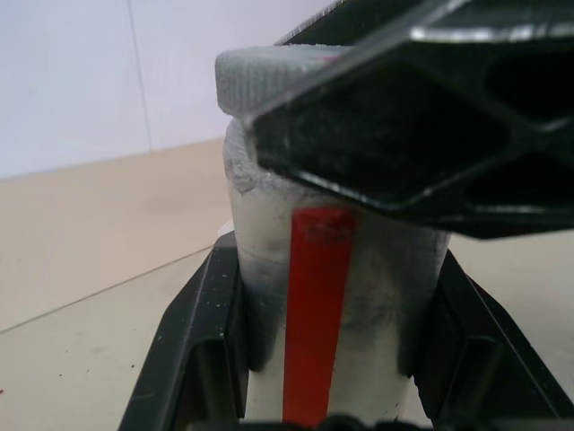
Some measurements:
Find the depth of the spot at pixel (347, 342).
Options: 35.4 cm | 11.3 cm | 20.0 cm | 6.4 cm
6.4 cm
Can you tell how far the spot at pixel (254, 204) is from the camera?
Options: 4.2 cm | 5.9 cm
5.9 cm
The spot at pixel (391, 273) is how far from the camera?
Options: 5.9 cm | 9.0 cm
5.9 cm
